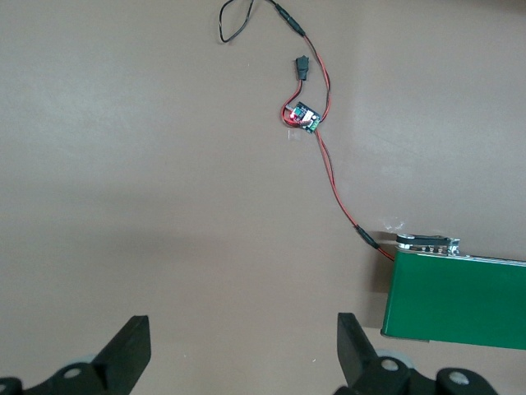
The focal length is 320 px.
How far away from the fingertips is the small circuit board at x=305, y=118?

44.5cm

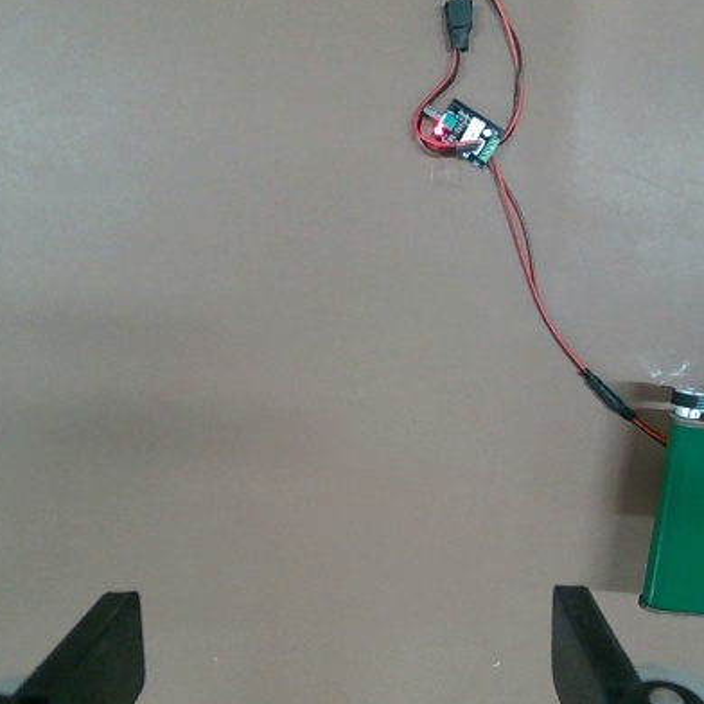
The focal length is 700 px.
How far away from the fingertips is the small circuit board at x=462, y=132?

44.8cm

